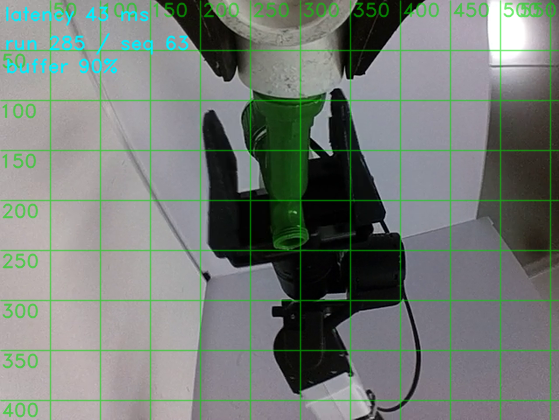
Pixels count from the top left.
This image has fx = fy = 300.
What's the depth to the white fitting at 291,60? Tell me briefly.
The depth of the white fitting at 291,60 is 7.9 cm.

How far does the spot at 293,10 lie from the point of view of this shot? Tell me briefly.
The scene depth at the spot at 293,10 is 6.7 cm.

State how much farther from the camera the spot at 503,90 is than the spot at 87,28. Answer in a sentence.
The distance from the camera to the spot at 503,90 minus the distance to the spot at 87,28 comes out to 14.9 cm.

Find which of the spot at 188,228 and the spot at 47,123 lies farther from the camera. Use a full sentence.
Between the spot at 47,123 and the spot at 188,228, the one that lies farther from the camera is the spot at 188,228.

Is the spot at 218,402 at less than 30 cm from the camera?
no

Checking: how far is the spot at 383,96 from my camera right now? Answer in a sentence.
The camera's distance to the spot at 383,96 comes out to 61.8 cm.

